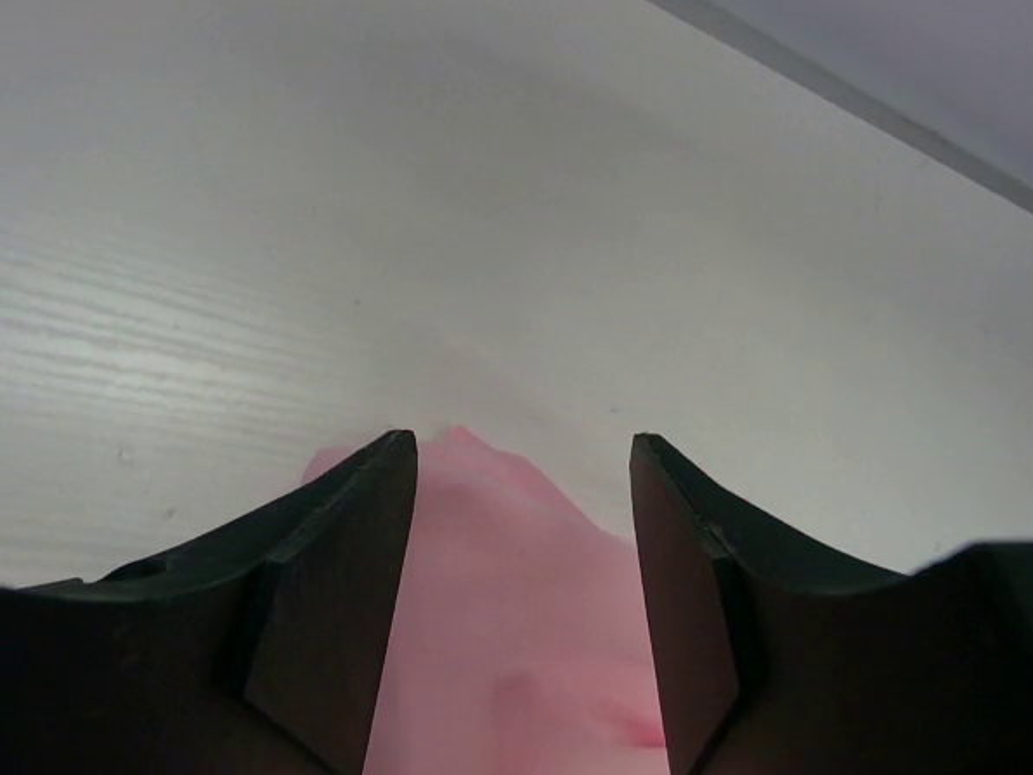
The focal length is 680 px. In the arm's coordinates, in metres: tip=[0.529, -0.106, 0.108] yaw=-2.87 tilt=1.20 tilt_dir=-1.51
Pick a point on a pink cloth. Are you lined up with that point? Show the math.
Pink cloth: at (517, 666)
Where the gripper would land if it went straight down: (410, 478)
Error right in the image ≈ 0.040 m
Error up in the image ≈ -0.060 m
Image right, in the arm's axes = (cos(yaw), sin(yaw)) = (cos(-2.87), sin(-2.87)) = (-0.963, -0.268)
Image up, in the arm's axes = (-sin(yaw), cos(yaw)) = (0.268, -0.963)
Move = error right * image right + error up * image up = 0.040 * (-0.963, -0.268) + (-0.060) * (0.268, -0.963) = (-0.055, 0.047) m
Target = tip + move = (0.529, -0.106) + (-0.055, 0.047) = (0.474, -0.059) m
Distance to move = sqrt((-0.055)^2 + 0.047^2) = 0.072 m
Lined up (within 0.02 m)? 0.072 >= 0.02, so no
